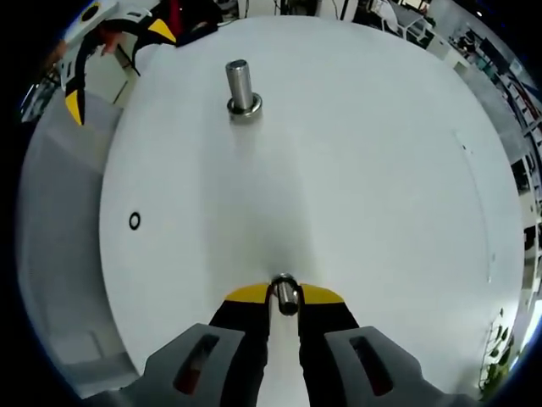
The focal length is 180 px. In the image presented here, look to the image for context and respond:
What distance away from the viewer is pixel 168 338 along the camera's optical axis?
4.51 inches

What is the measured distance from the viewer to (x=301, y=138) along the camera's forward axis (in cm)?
16.3

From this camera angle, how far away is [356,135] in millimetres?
166

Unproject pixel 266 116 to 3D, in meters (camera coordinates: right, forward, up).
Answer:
(-0.011, 0.170, 0.094)

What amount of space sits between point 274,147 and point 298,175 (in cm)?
3.5

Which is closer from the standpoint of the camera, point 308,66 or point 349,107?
point 349,107

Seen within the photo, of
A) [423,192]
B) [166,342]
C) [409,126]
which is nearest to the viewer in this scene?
[166,342]

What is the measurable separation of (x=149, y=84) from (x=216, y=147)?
0.757 feet

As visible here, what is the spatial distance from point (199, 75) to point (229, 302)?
281 millimetres

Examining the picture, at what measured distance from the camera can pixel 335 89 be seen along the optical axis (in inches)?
7.25

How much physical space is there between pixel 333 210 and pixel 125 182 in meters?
0.225

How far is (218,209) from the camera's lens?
0.146 metres

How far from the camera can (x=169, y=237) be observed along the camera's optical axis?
139 millimetres

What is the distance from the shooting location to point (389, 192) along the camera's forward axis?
150 mm

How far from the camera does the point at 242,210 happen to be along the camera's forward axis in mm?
146

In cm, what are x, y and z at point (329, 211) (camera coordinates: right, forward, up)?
(4.4, 14.6, -0.3)

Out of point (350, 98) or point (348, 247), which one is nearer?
point (348, 247)
